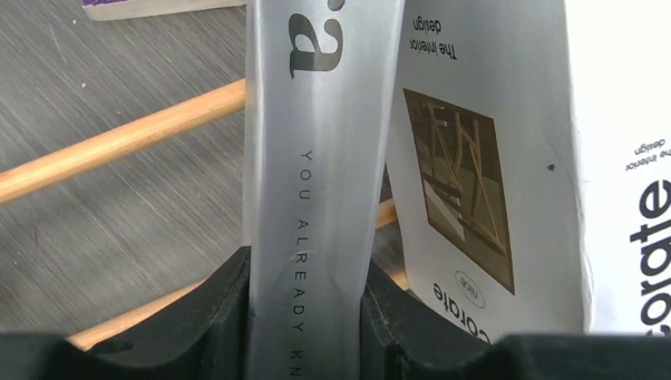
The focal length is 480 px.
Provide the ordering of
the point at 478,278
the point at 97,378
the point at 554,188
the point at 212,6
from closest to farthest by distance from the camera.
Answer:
1. the point at 97,378
2. the point at 554,188
3. the point at 478,278
4. the point at 212,6

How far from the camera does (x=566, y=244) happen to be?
152 mm

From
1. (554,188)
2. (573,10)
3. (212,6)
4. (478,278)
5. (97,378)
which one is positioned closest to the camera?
(97,378)

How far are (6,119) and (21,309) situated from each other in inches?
5.76

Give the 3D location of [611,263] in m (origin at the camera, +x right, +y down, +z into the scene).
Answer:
(0.082, 0.022, 0.147)

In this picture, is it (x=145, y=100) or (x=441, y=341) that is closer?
(x=441, y=341)

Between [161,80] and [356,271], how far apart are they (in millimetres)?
327

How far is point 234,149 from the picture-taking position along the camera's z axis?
37.2 cm

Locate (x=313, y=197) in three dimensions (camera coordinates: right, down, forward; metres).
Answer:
(-0.005, 0.002, 0.099)

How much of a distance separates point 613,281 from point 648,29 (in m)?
0.073

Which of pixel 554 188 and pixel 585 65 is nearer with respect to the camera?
pixel 585 65

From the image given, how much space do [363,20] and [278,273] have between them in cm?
5.3

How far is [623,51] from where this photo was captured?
0.123 metres

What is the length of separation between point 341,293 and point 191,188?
284 mm

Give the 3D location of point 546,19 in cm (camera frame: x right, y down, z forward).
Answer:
(5.2, -4.2, 12.2)

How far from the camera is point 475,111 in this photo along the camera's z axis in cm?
17.0

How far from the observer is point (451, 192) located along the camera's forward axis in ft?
0.701

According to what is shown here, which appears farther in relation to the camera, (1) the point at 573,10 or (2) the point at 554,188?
(2) the point at 554,188

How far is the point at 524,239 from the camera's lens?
0.173 m

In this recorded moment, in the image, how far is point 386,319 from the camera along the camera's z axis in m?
0.091

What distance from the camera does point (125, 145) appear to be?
9.36 inches

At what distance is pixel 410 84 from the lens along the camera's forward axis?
20.8 centimetres
